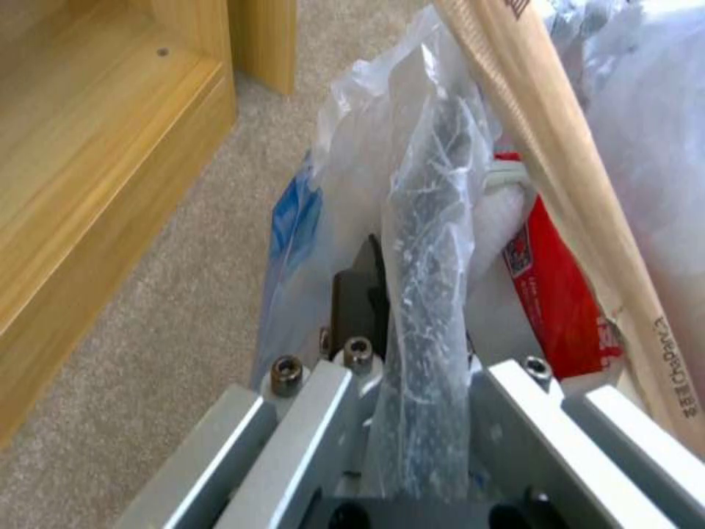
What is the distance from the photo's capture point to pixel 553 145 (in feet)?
0.290

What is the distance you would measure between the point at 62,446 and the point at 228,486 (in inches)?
15.56

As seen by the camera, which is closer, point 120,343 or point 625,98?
point 625,98

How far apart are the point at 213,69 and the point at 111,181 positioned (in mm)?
176

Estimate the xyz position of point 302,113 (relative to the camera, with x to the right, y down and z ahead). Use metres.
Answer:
(-0.080, -0.187, 0.591)

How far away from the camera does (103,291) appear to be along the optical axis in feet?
1.315

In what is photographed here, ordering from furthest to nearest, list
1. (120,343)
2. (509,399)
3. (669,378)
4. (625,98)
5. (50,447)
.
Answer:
(120,343) → (50,447) → (625,98) → (669,378) → (509,399)

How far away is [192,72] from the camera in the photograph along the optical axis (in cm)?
46.8

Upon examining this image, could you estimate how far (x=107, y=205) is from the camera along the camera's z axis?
14.55 inches

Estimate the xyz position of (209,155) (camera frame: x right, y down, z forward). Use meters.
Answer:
(-0.205, -0.119, 0.518)

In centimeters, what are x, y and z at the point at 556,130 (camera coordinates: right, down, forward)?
(5.0, -2.4, 8.7)

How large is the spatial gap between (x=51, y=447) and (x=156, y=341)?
0.383 feet

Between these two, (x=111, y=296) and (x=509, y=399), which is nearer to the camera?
(x=509, y=399)

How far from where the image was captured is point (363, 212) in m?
0.140

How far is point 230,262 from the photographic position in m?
0.464

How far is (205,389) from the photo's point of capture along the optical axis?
0.398 meters

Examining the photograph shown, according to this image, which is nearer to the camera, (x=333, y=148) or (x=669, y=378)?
(x=669, y=378)

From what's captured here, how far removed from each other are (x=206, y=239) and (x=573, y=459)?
46.9 centimetres

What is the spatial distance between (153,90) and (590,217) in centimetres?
48.8

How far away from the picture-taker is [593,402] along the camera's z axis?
0.080 meters

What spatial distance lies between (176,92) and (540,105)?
0.468 m

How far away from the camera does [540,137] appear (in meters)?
0.088

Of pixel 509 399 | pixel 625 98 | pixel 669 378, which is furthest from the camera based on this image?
pixel 625 98
